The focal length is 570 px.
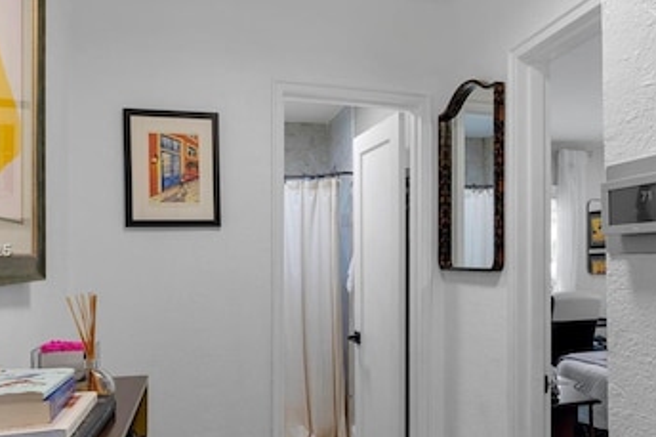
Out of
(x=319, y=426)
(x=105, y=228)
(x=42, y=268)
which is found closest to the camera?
(x=42, y=268)

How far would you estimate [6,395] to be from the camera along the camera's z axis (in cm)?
90

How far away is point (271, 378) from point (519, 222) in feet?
4.08

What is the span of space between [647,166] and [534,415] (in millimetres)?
1262

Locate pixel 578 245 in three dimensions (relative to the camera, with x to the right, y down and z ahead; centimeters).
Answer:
(281, 30, 610)

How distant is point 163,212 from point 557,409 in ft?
5.82

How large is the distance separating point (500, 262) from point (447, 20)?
1.28 meters

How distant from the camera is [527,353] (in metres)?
1.97

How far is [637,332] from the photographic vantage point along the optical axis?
1.00 metres

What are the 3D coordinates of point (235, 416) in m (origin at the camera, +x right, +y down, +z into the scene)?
(-0.39, 0.85, 2.43)

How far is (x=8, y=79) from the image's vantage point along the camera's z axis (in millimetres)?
1434

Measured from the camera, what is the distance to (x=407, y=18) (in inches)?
107

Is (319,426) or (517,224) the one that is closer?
(517,224)

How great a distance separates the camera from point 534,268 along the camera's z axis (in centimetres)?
200

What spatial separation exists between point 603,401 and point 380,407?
4.55 ft

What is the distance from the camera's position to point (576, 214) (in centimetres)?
614

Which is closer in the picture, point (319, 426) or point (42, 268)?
point (42, 268)

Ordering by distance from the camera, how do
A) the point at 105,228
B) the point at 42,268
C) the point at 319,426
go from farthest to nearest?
the point at 319,426, the point at 105,228, the point at 42,268

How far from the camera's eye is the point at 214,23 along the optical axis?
2529 millimetres

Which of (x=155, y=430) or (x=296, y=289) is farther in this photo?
(x=296, y=289)

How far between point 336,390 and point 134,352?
2179 millimetres

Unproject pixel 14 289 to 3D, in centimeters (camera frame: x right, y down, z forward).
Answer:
(-79, 18, 151)

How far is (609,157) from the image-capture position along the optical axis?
1.12 meters
